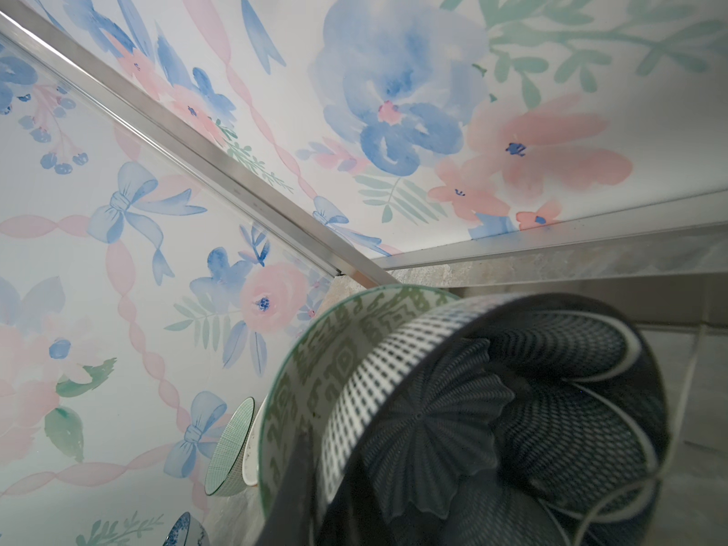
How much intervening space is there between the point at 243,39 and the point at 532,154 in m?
0.258

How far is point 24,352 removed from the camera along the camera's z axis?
16.05 inches

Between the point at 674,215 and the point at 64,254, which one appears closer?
the point at 674,215

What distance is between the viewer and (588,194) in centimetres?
23.6

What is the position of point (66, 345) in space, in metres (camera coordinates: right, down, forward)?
(-0.480, 0.109, 0.435)

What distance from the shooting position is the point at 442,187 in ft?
0.996

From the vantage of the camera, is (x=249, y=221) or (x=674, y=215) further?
(x=249, y=221)

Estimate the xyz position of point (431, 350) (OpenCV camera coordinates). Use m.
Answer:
(0.014, 0.015, 0.067)

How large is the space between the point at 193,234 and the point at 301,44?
41.8cm

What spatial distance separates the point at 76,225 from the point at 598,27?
2.155ft

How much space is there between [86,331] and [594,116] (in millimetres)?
664

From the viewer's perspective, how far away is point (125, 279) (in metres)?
0.482

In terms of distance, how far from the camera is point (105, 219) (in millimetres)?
472

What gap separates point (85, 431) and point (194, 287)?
0.272 m

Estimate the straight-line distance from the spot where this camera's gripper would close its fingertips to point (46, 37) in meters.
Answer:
0.196

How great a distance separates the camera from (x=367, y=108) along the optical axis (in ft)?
0.874

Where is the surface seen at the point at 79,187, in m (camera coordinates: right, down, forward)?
(-0.479, -0.135, 0.456)

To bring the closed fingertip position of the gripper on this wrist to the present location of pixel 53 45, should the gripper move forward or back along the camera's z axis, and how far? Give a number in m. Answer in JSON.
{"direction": "forward", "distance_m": 0.025}

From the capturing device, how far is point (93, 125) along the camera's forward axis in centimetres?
47.2

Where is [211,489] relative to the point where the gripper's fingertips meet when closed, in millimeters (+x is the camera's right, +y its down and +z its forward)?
(-172, 195, 255)

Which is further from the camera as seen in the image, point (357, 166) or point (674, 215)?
point (357, 166)

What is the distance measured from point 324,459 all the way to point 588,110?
22.2 cm

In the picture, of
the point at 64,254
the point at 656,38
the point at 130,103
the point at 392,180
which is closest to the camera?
the point at 130,103

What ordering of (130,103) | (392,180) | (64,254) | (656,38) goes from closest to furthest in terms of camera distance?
(130,103) < (656,38) < (392,180) < (64,254)

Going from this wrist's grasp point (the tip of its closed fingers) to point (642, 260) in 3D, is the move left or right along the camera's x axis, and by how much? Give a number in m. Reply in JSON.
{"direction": "right", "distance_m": 0.163}

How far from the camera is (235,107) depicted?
35.9 centimetres

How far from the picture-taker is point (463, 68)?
0.668ft
